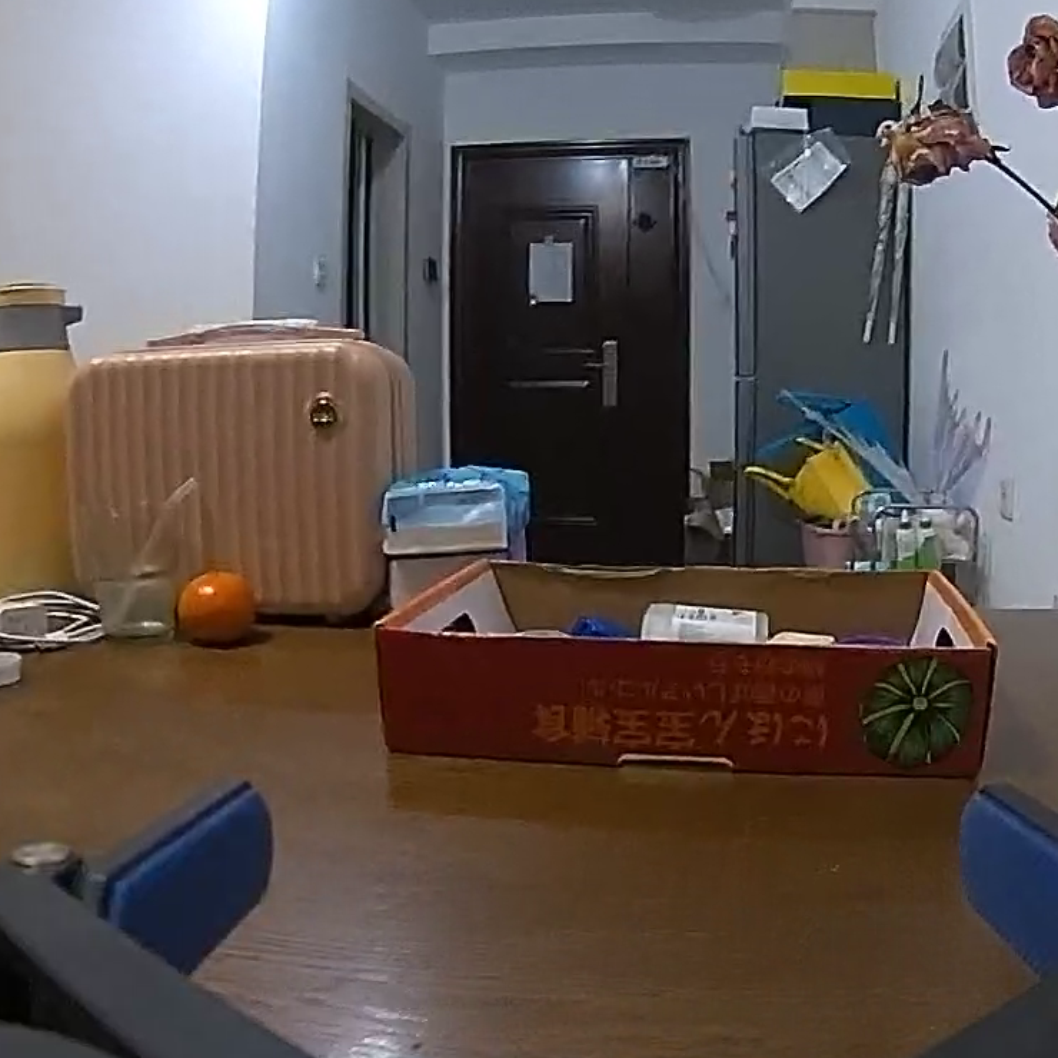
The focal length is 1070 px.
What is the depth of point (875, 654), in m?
0.521
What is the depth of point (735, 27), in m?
4.661
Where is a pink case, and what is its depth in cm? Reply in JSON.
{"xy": [246, 483], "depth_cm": 85.0}
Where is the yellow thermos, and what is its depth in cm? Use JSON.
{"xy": [13, 448], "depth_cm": 85.9}
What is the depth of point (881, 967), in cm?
34.9
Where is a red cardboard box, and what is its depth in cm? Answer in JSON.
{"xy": [685, 705], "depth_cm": 53.9}
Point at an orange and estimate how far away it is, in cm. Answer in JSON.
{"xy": [218, 608], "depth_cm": 78.9}
